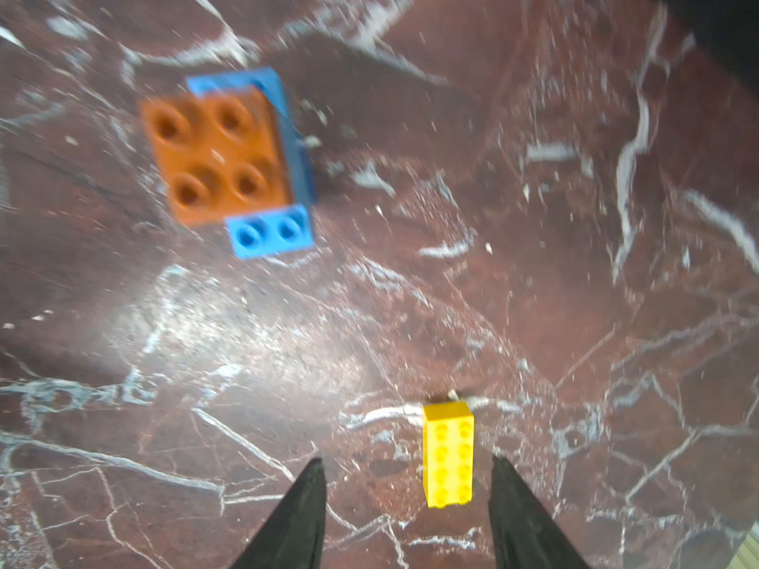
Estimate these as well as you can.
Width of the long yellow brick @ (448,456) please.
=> About 3.5 centimetres.
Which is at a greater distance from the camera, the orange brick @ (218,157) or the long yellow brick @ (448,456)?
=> The long yellow brick.
